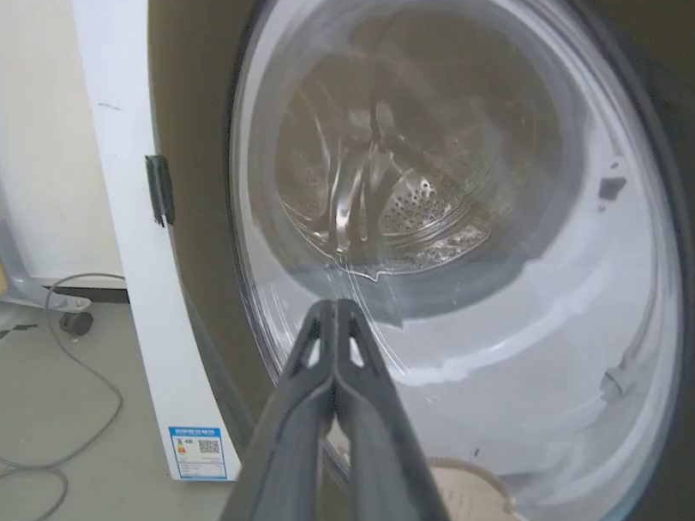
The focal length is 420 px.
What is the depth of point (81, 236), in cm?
99.1
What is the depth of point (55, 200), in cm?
94.4
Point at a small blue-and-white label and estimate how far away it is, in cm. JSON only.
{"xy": [199, 453], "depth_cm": 58.5}
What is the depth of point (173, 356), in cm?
50.3
